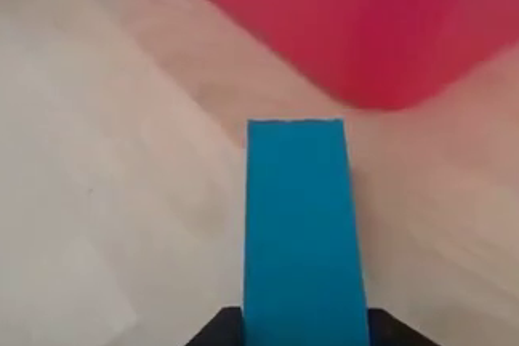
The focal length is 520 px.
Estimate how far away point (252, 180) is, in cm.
10.1
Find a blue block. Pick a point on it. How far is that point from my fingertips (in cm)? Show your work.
Where the fingertips would meet: pixel (305, 342), depth ≈ 11.0 cm
Blue block: pixel (305, 301), depth ≈ 9.0 cm
Ahead = object depth − fingertip depth = 9.0 − 11.0 = -2.0 cm
Right of the fingertips ≈ -0.2 cm
Down from the fingertips ≈ -1.0 cm
Distance = √(ahead² + right² + down²) = √((-2.0)² + (-0.2)² + (-1.0)²) = 2.2 cm
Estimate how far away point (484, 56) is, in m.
0.127
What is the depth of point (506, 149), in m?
0.115
